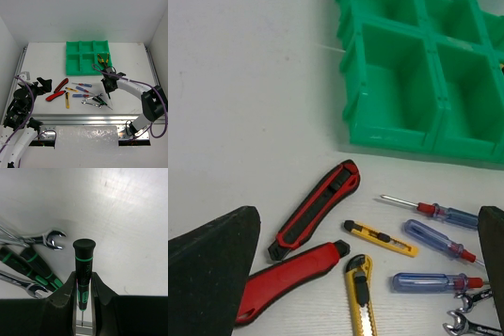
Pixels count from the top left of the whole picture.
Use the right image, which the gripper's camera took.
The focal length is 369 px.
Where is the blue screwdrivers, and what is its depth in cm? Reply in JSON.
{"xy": [437, 281], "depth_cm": 43.8}
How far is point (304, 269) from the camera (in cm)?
38.3
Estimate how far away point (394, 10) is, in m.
0.655
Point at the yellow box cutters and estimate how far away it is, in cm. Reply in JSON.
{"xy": [365, 315], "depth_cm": 39.4}
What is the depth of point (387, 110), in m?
0.558
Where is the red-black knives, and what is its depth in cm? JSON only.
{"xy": [313, 212], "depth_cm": 41.7}
